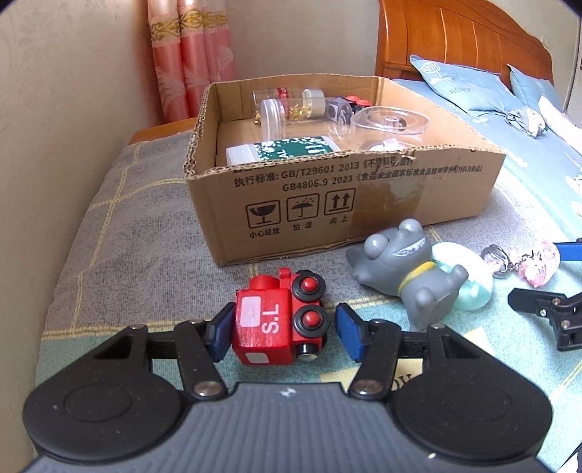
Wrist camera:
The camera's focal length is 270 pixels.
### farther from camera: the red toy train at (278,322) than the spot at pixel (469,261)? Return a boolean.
False

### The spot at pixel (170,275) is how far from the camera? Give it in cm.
18.5 cm.

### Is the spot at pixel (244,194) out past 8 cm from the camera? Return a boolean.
True

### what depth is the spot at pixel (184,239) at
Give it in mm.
208 mm.

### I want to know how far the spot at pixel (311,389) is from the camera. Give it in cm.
5.9 cm.

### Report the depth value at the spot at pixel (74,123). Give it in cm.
23.2 cm.

